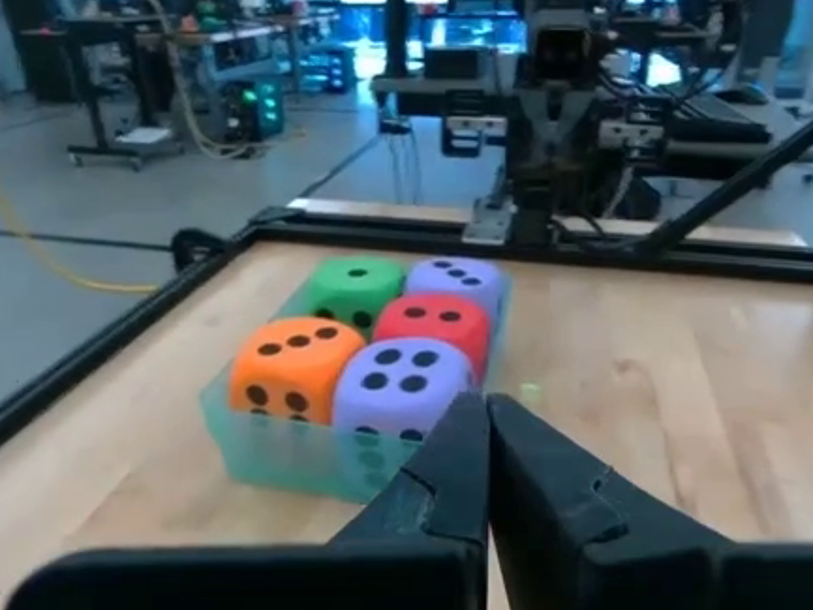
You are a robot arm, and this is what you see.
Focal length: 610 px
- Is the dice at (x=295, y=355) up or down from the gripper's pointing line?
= down
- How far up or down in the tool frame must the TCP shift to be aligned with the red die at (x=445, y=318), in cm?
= down: 11.1
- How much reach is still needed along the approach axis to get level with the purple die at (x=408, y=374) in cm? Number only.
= 24.6
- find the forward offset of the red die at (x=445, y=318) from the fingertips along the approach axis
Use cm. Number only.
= 34.1
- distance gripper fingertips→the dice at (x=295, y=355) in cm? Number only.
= 31.8
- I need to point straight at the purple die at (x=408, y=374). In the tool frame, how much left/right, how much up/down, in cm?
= left: 2.3; down: 11.2
